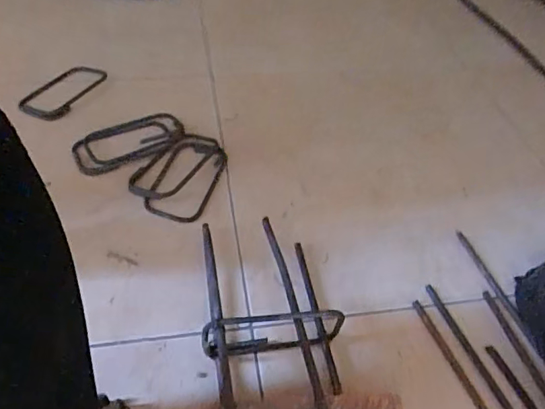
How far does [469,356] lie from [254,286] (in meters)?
0.256

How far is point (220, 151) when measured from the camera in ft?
2.308

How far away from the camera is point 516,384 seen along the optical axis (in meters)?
0.516

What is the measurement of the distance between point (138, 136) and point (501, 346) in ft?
1.816

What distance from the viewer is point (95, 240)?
0.601m

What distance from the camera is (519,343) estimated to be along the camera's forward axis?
54.2 centimetres

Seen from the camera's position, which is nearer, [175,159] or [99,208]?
[99,208]

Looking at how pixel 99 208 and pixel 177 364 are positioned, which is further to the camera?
pixel 99 208

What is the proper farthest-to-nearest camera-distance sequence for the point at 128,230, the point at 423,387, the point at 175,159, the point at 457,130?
the point at 457,130
the point at 175,159
the point at 128,230
the point at 423,387

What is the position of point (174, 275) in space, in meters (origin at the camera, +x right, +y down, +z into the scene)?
(-0.118, 0.085, 0.578)

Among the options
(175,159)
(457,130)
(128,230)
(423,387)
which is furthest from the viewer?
(457,130)

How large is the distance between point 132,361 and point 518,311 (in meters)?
0.445

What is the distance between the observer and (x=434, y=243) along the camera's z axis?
636 mm

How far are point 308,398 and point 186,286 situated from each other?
0.671 ft

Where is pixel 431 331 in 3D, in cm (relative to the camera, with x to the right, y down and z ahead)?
(18.8, 15.0, 56.6)

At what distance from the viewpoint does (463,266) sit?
611 mm

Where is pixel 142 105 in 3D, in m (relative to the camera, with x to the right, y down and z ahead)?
(-0.235, -0.180, 0.871)

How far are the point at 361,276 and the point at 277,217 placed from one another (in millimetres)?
136

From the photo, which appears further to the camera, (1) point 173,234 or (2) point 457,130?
(2) point 457,130

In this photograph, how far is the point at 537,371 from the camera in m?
0.517

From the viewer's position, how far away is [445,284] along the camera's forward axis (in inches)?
23.54

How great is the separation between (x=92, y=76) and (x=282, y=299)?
1.723ft

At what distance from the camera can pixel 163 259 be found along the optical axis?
1.937ft
